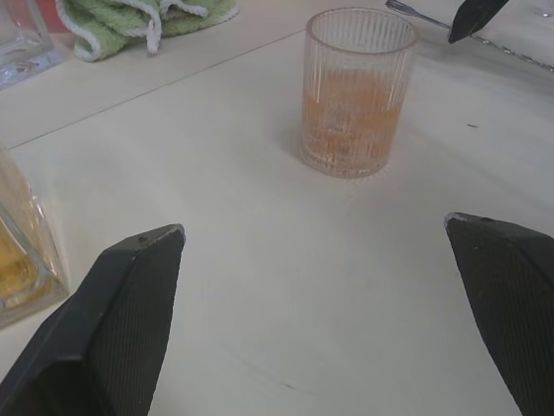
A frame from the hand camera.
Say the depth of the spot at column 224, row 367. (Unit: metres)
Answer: Roughly 0.187 m
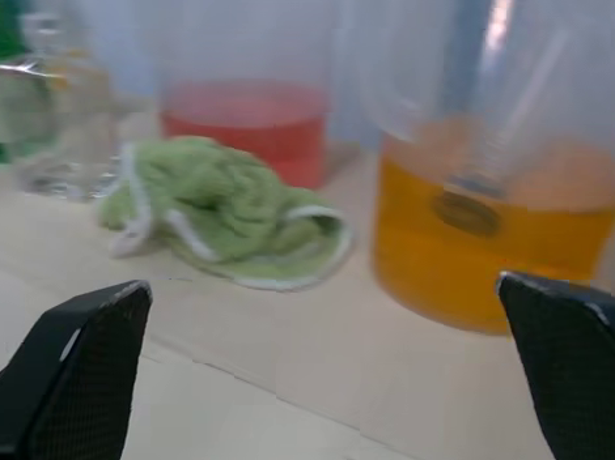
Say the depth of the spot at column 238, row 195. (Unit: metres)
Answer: Roughly 0.388 m
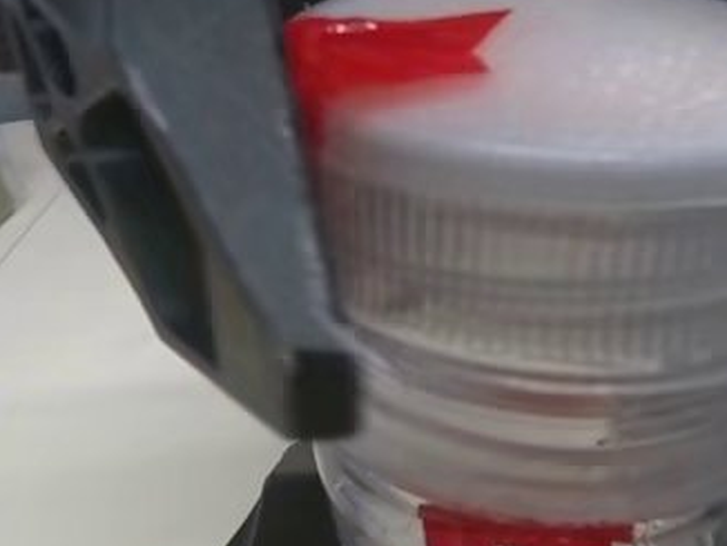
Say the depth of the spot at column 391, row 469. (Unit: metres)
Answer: Roughly 0.052 m
